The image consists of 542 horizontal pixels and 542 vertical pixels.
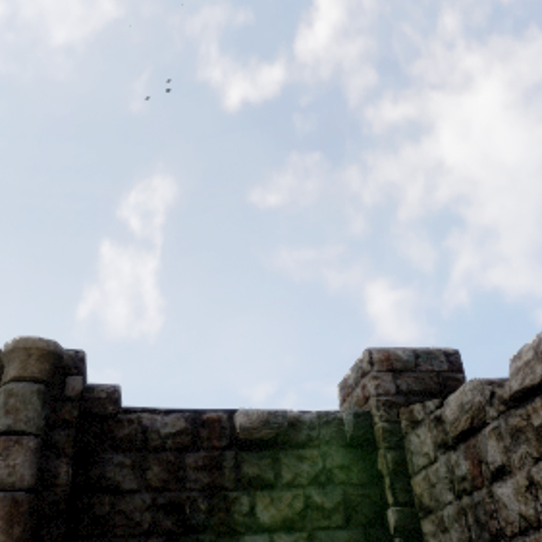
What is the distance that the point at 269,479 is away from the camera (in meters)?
7.50

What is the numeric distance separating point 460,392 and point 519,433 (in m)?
0.94

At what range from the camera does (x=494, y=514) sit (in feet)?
19.2

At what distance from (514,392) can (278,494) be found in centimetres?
318

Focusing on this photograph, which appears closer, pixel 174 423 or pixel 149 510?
pixel 149 510

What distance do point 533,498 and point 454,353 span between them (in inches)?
134

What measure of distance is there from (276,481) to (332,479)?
27.2 inches

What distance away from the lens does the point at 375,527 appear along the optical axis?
7470 millimetres

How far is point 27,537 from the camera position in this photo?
6174 mm

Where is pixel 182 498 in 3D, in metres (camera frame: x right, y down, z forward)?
(-1.07, 2.65, 7.16)

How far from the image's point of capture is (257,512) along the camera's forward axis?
7.27m

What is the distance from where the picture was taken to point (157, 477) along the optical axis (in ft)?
23.7

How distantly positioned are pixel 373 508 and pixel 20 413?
14.0 ft

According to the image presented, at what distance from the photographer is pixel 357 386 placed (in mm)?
8625

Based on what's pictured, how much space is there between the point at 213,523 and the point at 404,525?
84.4 inches

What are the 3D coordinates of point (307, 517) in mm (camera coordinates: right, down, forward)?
(376, 2876, 7361)

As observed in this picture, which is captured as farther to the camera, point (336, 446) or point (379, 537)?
point (336, 446)

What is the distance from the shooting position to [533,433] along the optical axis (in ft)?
17.7

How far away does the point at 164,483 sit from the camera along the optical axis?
7.21m

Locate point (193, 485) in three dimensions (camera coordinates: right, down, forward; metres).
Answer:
(-0.95, 2.53, 7.28)
